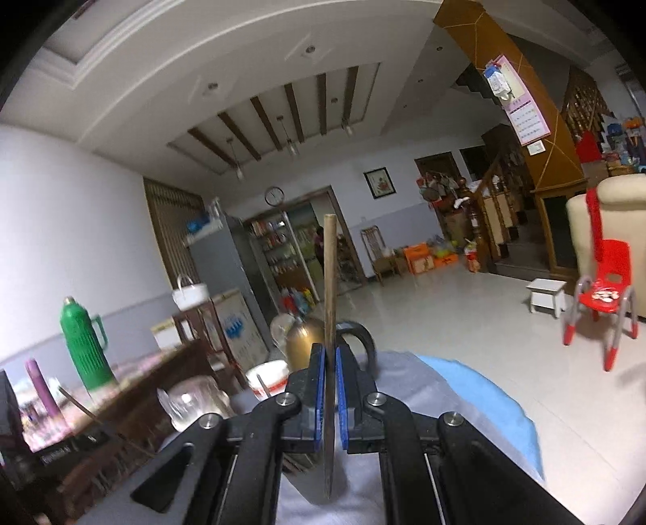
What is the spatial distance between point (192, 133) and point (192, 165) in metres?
0.727

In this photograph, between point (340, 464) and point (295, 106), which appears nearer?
point (340, 464)

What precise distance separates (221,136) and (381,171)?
309.9 centimetres

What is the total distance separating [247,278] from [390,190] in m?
3.257

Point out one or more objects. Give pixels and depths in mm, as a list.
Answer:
- thin chopstick (330, 291): 129 mm

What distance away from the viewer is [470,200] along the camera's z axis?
8.212 ft

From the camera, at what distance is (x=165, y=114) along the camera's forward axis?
1467mm

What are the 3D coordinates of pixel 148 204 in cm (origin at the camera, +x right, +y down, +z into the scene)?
(-205.5, -91.5, 219.9)

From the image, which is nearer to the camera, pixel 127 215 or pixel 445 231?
pixel 127 215

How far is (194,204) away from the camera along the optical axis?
342.5cm

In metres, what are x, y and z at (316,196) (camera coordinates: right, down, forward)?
(-0.200, -1.693, 4.584)

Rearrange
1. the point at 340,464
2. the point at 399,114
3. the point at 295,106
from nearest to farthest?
the point at 340,464
the point at 295,106
the point at 399,114

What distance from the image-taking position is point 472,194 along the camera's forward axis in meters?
2.502

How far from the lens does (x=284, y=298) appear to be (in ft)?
14.140

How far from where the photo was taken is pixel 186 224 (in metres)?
3.016

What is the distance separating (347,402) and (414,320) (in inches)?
97.17

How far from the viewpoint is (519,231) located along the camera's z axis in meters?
2.346

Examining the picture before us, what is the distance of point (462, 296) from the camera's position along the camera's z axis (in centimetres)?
239.8
